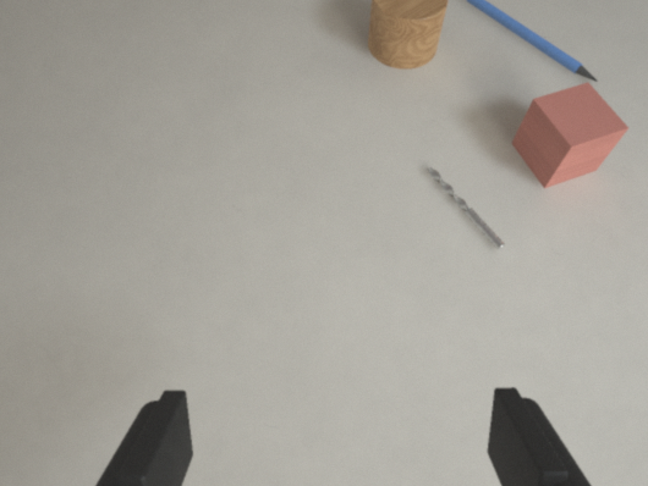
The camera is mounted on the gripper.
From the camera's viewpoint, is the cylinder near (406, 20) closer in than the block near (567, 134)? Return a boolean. false
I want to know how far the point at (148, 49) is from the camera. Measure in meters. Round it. It's 0.36 m away.
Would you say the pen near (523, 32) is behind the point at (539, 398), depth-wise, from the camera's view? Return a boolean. true
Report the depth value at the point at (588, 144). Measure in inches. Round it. Approximately 11 in.
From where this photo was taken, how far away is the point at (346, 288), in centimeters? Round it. That's 27 cm.
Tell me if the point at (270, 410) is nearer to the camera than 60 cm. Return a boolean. true
